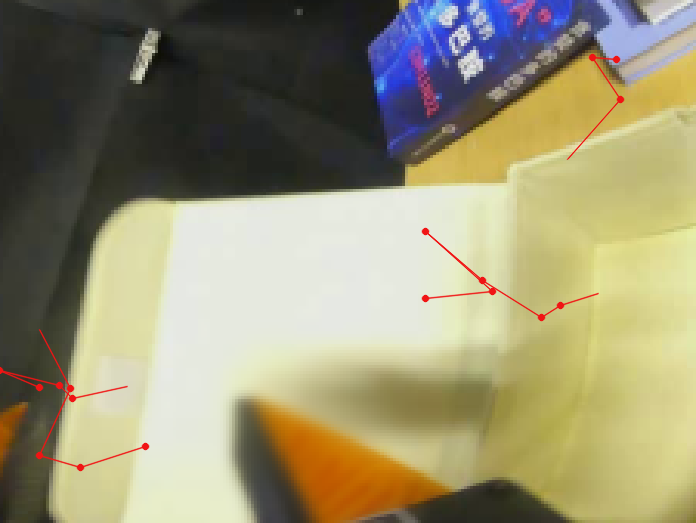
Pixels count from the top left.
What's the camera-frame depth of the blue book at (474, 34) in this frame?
39.5cm
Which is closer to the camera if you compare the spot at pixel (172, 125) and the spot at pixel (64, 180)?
The spot at pixel (64, 180)
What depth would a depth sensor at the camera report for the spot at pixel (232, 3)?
71.1cm
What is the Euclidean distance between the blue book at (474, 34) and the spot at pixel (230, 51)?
53.5cm
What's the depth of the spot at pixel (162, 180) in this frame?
73.1cm
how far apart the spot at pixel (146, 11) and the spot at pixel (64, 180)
36.6cm
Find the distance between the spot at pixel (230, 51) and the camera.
78.0cm
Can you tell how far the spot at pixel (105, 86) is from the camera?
68.1cm
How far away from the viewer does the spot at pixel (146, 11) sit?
68.5cm
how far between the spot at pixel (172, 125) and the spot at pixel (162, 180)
11.1cm
